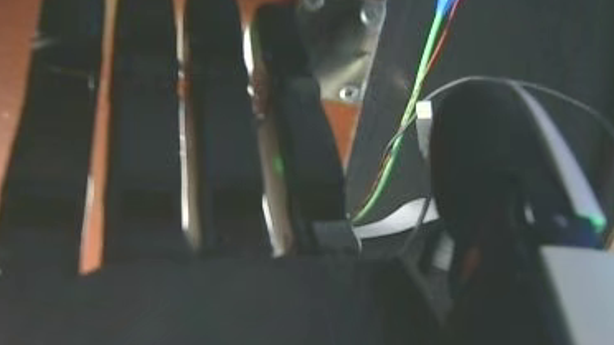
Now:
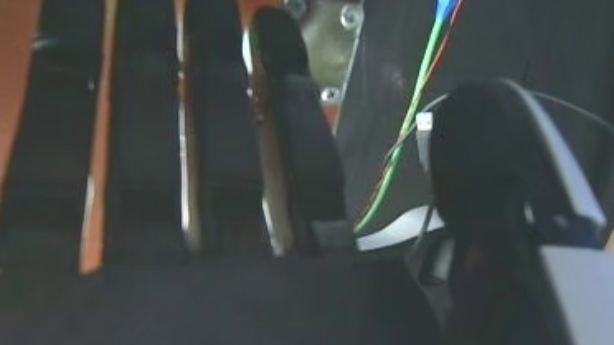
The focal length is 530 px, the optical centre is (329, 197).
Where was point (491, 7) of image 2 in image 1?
[492, 5]
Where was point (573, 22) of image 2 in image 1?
[574, 23]
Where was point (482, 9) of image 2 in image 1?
[483, 6]
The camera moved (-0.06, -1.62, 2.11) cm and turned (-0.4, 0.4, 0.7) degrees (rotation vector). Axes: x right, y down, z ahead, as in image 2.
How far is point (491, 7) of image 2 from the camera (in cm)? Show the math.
In image 1: (492, 5)
Lens distortion: small
Without the rotation = (492, 5) rotated by (0.4, -0.4, -0.7) degrees = (486, -1)
Parallax in y = -1 − 7 = -8 px, too small to triangulate
Estimated depth ≈ 88.1 cm
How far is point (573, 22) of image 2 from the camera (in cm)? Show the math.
In image 1: (574, 23)
Lens distortion: small
Without the rotation = (574, 23) rotated by (0.4, -0.4, -0.7) degrees = (568, 16)
Parallax in y = 16 − 22 = -6 px, too small to triangulate
Estimated depth ≈ 97.0 cm
